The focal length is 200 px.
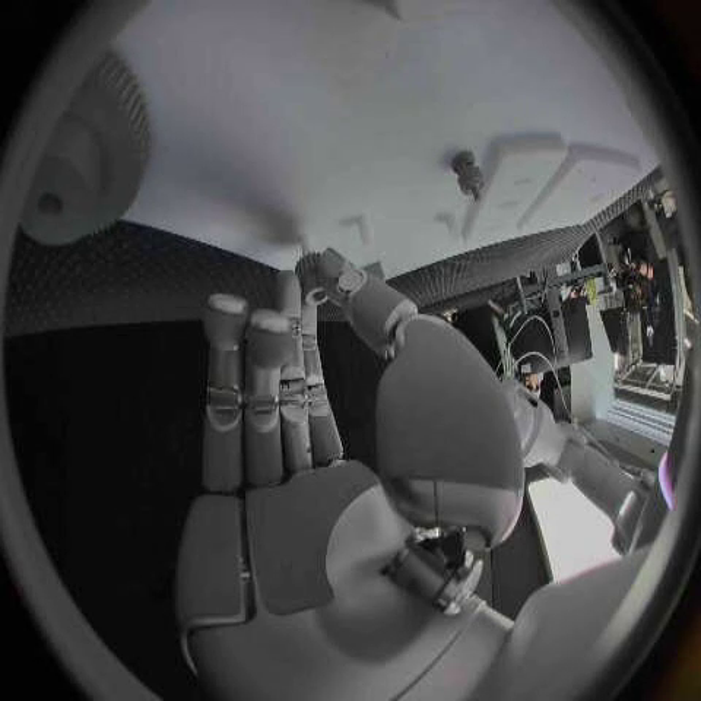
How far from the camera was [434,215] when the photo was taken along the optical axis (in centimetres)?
12.9

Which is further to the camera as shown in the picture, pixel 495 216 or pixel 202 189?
pixel 495 216

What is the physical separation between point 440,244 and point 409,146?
0.132 m

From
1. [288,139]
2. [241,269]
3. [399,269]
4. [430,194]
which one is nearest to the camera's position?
[288,139]

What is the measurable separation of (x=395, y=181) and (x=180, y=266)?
0.479 ft

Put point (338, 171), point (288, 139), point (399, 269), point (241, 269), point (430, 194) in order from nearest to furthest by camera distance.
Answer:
point (288, 139) < point (338, 171) < point (430, 194) < point (241, 269) < point (399, 269)

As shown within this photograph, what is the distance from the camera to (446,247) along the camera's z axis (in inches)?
7.55

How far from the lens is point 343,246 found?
14.9 centimetres

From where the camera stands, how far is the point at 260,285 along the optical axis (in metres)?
0.183

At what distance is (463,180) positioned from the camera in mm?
78

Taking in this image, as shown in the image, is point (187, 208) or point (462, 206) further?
point (462, 206)

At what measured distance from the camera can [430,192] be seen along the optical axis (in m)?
0.103

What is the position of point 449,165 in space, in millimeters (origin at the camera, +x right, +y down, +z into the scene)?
(58, -82, 81)

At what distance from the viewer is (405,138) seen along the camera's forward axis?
0.215 ft

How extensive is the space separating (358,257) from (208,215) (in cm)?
13.0

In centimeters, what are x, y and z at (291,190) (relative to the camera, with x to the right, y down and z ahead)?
(-2.6, -6.3, 8.3)

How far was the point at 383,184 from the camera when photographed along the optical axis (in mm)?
94

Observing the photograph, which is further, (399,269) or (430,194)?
(399,269)

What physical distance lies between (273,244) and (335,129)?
0.077 metres

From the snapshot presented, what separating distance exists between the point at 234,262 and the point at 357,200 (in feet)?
0.313

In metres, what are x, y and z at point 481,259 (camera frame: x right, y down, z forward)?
(0.215, -0.115, 0.254)

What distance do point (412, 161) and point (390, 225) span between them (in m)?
0.056

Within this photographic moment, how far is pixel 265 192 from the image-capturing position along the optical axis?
0.257 feet
